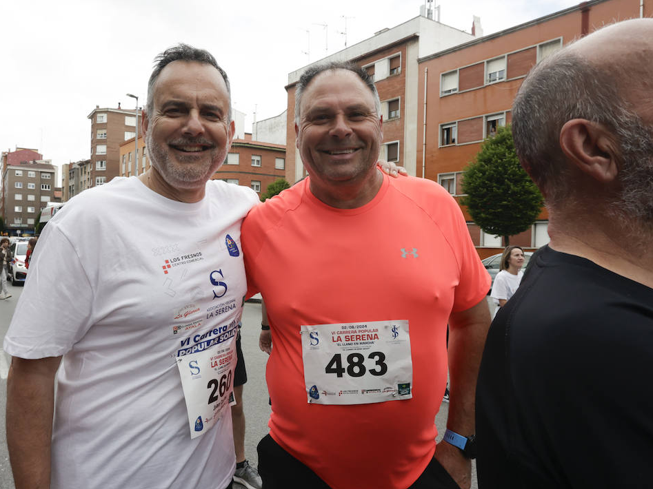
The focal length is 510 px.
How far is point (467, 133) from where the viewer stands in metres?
27.6

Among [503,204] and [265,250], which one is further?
[503,204]

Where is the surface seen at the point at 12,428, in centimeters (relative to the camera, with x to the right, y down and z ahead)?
(-94, 55, 145)

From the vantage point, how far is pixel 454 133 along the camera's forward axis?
92.3 feet

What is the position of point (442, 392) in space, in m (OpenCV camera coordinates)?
(0.42, 0.55, 1.93)

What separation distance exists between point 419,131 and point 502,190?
9.11 meters

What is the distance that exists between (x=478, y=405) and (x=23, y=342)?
4.15ft

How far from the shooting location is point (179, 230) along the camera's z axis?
1739mm

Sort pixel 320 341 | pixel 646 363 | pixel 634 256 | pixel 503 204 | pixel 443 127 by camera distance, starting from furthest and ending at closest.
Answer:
1. pixel 443 127
2. pixel 503 204
3. pixel 320 341
4. pixel 634 256
5. pixel 646 363

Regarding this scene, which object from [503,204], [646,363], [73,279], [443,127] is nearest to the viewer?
[646,363]

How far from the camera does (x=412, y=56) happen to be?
2999cm

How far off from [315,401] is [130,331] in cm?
68

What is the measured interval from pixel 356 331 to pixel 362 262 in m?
0.25

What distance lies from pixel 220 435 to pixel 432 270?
98cm

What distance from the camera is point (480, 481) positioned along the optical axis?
3.70ft

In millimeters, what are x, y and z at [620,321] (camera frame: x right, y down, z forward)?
(461, 122, 849)

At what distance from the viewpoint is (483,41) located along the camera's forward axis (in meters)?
26.9

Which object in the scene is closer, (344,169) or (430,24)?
(344,169)

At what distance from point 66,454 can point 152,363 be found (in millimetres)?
383

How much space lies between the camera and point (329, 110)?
6.56ft

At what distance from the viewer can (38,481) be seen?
1459mm

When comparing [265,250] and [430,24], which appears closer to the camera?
[265,250]

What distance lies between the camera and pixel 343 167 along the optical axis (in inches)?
76.0
